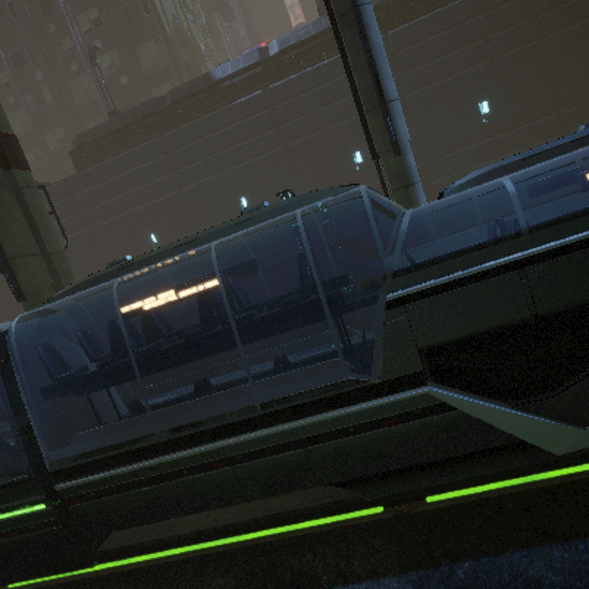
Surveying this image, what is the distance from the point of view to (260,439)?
24.2 ft

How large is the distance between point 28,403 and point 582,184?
31.9ft

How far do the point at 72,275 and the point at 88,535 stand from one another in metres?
8.68

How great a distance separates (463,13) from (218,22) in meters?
41.7

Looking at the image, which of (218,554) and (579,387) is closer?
(579,387)

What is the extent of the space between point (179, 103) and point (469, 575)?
80.9ft

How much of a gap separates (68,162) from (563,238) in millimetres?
38498

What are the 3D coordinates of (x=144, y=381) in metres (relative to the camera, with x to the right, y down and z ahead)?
(-8.70, 5.12, 26.82)

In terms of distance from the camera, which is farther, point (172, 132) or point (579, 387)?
point (172, 132)

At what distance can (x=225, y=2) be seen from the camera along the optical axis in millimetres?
51153

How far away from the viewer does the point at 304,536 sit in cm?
877

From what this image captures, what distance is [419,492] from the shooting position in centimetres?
760

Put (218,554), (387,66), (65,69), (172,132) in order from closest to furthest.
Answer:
(218,554)
(387,66)
(172,132)
(65,69)

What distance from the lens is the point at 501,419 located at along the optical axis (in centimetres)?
659

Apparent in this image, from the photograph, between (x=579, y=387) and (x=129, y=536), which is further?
(x=129, y=536)

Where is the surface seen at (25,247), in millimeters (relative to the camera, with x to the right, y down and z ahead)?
(-7503, -1253, 13199)

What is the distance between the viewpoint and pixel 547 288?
6332mm

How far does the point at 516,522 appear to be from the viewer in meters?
7.50

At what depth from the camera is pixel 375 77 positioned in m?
10.0

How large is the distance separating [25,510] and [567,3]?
2659 centimetres

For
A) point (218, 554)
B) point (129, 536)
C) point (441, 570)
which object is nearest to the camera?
point (441, 570)

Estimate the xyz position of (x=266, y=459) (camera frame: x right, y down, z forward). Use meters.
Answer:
(-0.46, 2.70, 7.43)

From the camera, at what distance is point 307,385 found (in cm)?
694
